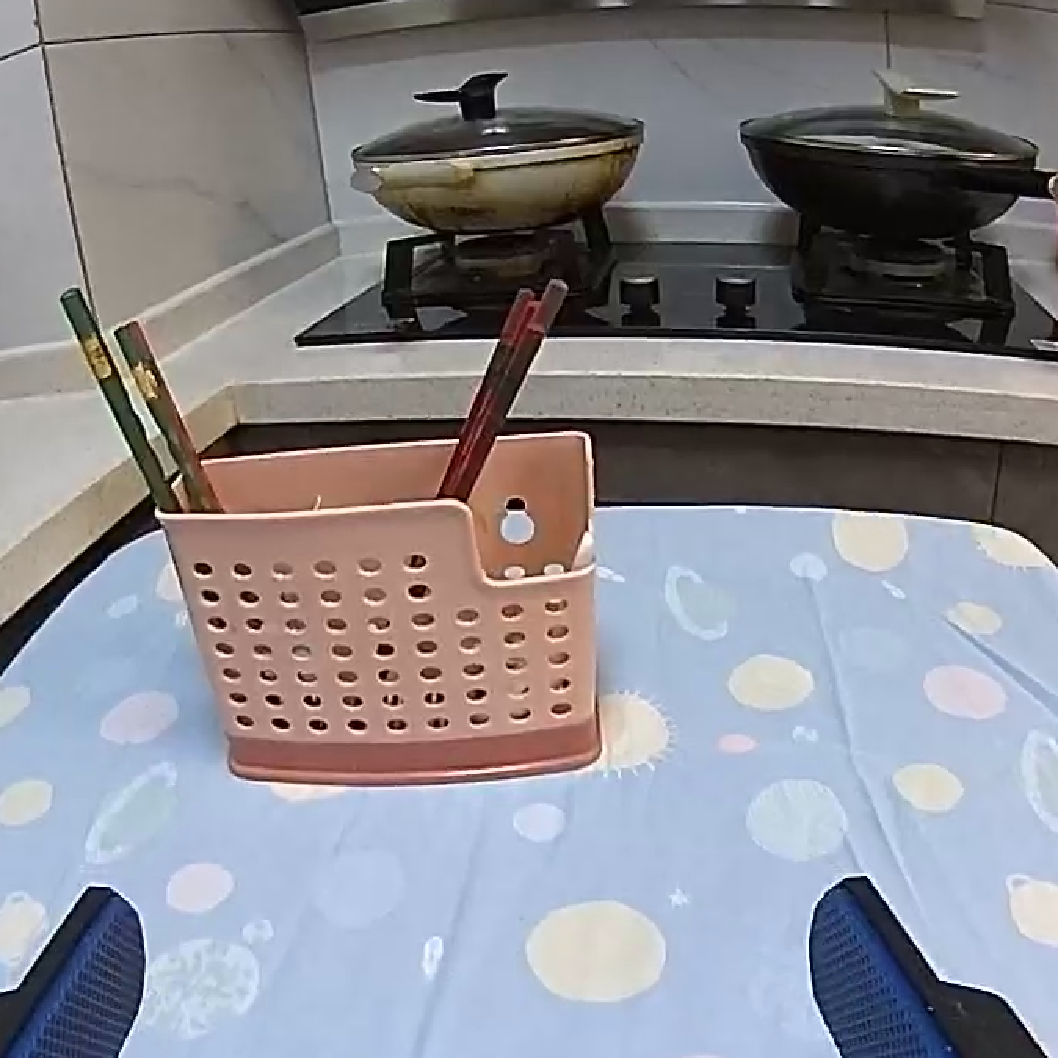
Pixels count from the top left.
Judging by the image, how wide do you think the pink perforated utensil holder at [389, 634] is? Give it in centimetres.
Looks like 18.0 cm.

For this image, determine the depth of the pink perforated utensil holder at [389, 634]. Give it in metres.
Estimated at 0.416 m.

